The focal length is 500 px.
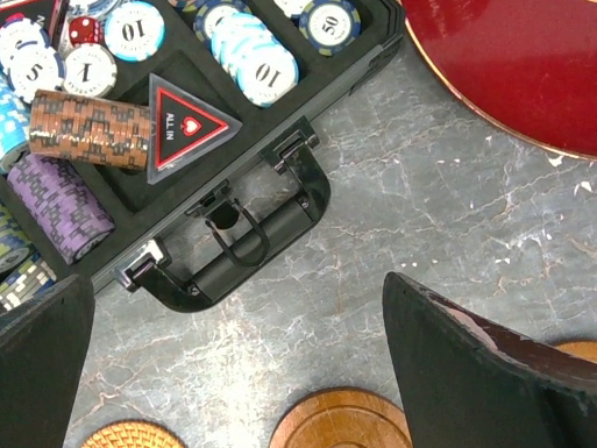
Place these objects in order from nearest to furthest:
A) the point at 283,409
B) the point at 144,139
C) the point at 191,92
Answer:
the point at 144,139, the point at 191,92, the point at 283,409

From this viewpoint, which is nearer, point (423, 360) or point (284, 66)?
point (423, 360)

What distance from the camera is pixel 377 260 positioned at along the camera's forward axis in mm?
355

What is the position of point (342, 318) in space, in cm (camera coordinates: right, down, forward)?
(2.9, 6.5, 35.3)

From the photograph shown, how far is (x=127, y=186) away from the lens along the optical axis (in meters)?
0.320

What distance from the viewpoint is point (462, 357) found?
0.325 ft

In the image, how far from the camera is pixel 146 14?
0.315 m

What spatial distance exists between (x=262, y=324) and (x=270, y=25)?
0.201 meters

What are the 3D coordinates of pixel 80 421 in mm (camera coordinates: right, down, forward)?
(-158, 144, 348)

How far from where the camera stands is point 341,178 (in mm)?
361

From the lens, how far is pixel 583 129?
357 millimetres

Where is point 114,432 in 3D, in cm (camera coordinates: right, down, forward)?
(-13.0, 14.8, 34.3)

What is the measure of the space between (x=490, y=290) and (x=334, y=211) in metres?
0.116

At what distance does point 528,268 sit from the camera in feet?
1.162

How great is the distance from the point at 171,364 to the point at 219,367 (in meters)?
0.035

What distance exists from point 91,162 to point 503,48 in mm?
287

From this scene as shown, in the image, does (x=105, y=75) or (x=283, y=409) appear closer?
(x=105, y=75)

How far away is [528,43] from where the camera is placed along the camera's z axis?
36.3cm

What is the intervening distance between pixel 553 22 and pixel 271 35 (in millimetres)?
197

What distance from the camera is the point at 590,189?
0.358 metres

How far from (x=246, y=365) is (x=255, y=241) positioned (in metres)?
0.090

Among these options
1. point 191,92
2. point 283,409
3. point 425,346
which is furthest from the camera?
point 283,409
